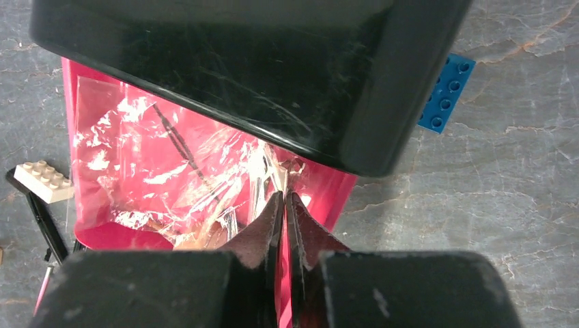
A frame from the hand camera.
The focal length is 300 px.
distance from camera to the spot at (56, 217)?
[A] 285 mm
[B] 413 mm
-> [B]
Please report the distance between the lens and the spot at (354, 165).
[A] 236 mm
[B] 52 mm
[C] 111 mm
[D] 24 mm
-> [C]
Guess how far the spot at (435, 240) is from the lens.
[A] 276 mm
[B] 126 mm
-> [A]
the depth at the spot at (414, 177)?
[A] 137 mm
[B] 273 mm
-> [B]
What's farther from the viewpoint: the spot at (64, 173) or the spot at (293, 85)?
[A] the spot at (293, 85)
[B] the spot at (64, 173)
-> [B]
